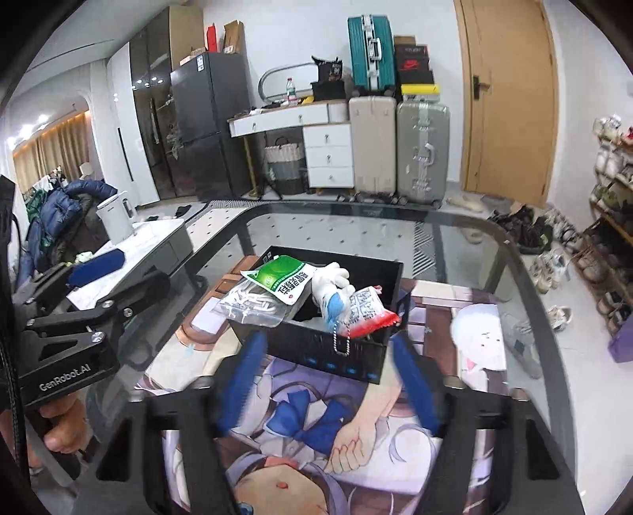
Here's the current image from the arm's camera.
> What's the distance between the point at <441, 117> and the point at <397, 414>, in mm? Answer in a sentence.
The actual distance between the point at <441, 117> and the point at <397, 414> is close to 1560mm.
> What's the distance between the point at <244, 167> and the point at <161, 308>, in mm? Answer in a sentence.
The actual distance between the point at <244, 167> and the point at <161, 308> is close to 1951mm.
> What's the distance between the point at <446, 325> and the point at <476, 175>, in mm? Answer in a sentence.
The actual distance between the point at <446, 325> and the point at <476, 175> is close to 2012mm.
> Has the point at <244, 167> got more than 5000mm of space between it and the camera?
No.
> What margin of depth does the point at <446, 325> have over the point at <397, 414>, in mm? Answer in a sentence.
The distance from the camera to the point at <446, 325> minus the distance to the point at <397, 414> comes out to 77mm.
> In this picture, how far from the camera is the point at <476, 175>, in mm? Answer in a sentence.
The z-distance from the camera to the point at <476, 175> is 1680mm.
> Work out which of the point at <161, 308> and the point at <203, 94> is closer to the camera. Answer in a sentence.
Of the point at <161, 308> and the point at <203, 94>, the lower depth value goes to the point at <161, 308>.
